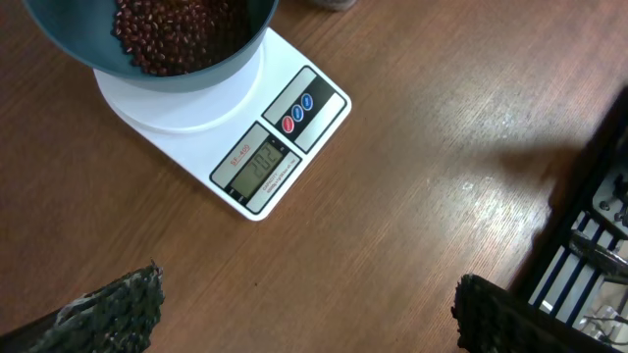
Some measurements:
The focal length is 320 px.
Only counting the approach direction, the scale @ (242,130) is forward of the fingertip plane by 0.21 m.
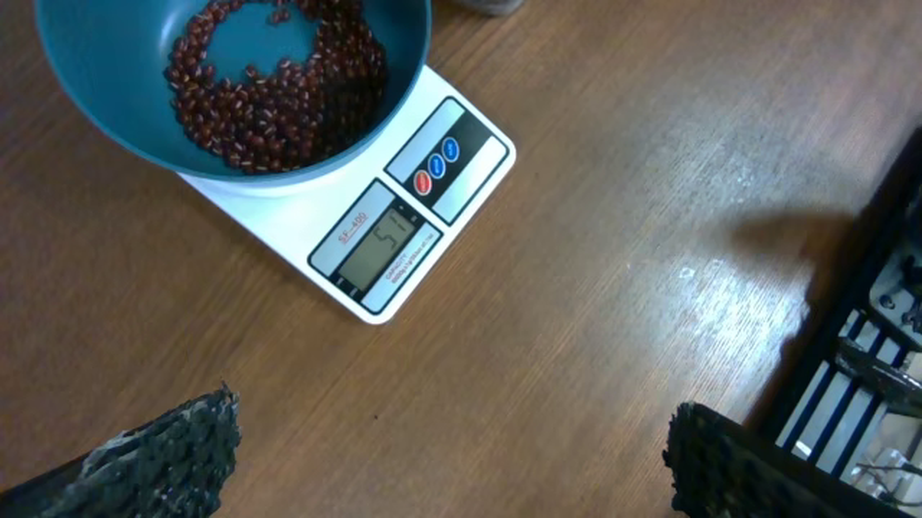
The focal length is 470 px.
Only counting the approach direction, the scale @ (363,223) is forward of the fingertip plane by 0.20 m.
